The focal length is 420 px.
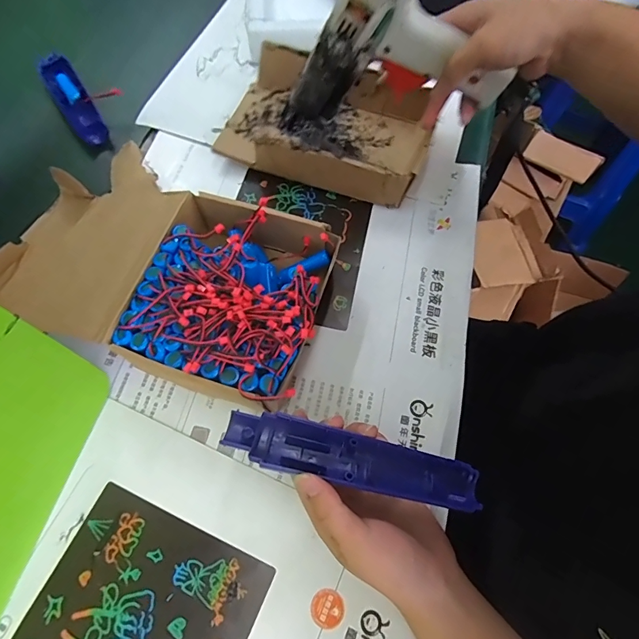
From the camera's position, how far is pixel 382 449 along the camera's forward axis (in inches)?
11.28

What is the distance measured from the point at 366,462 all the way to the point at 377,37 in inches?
13.43

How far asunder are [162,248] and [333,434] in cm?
21.3

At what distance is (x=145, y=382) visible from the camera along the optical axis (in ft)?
1.182

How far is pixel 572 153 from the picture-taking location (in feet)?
2.363

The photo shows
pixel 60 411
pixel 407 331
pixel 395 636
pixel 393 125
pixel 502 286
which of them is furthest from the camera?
pixel 502 286

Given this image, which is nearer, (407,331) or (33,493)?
(407,331)

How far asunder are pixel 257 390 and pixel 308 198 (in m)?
0.233

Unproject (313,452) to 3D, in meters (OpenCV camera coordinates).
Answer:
(-0.004, 0.092, 0.289)

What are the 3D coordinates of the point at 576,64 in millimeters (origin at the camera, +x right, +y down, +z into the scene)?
(204, -202, 332)

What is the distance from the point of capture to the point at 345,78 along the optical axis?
1.287 ft

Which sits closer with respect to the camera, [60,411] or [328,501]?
[328,501]

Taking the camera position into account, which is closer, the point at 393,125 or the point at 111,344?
the point at 111,344

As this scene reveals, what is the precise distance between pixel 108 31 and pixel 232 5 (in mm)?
207

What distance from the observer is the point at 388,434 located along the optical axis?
0.346m

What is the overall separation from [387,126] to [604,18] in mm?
224

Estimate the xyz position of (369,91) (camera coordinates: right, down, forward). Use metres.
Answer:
(0.058, -0.264, 0.485)

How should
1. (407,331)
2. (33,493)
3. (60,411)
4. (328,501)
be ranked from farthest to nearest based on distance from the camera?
(60,411) → (33,493) → (407,331) → (328,501)

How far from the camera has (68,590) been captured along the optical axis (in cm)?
29.3

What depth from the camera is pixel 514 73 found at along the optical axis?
34.8cm

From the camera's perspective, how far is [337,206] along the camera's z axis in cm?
44.8

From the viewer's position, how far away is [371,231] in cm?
43.3

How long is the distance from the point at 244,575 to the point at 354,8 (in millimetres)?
441
